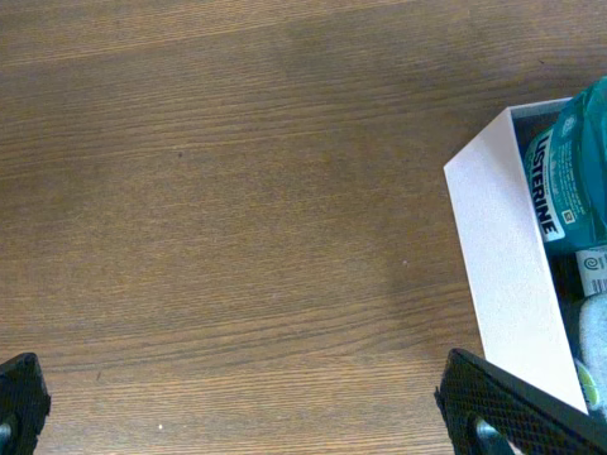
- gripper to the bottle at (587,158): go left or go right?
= right
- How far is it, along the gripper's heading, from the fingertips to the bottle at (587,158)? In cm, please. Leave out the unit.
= 10.5
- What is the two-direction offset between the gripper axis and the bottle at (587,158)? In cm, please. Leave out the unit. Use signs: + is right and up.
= (15.2, 2.1)
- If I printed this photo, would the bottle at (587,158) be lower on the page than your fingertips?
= no
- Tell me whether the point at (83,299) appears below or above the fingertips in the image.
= above
